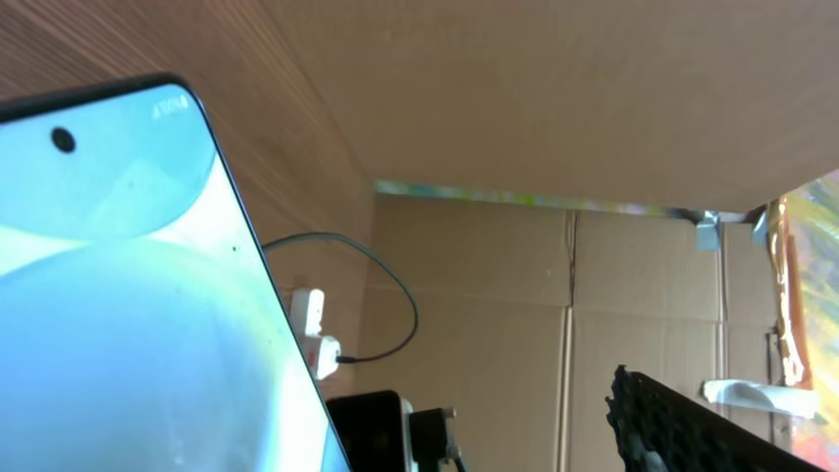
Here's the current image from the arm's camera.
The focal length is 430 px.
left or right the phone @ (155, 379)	Left
